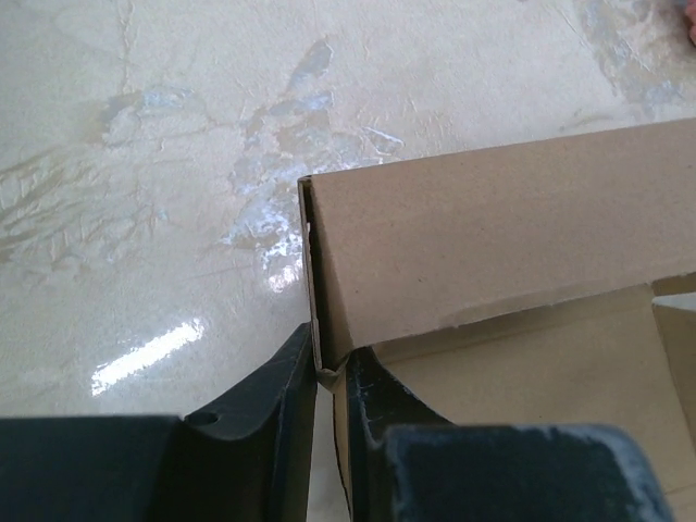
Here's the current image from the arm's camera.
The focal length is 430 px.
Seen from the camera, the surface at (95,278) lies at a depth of 18.7 cm.
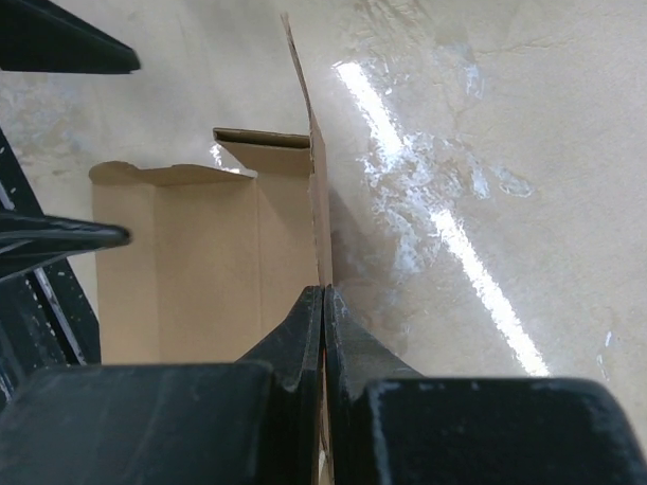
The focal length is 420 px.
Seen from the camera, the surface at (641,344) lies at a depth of 25.9 cm.
